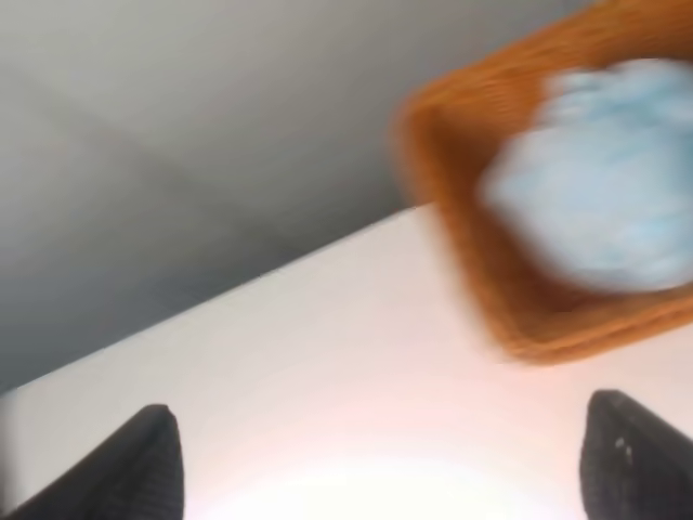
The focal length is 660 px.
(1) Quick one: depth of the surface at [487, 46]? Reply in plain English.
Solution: About 54.5 cm.
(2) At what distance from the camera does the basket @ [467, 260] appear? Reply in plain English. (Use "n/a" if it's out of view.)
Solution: 41.9 cm, roughly.
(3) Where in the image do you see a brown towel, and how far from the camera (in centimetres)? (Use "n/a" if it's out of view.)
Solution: n/a
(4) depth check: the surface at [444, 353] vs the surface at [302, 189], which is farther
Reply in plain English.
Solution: The more distant is the surface at [302, 189].
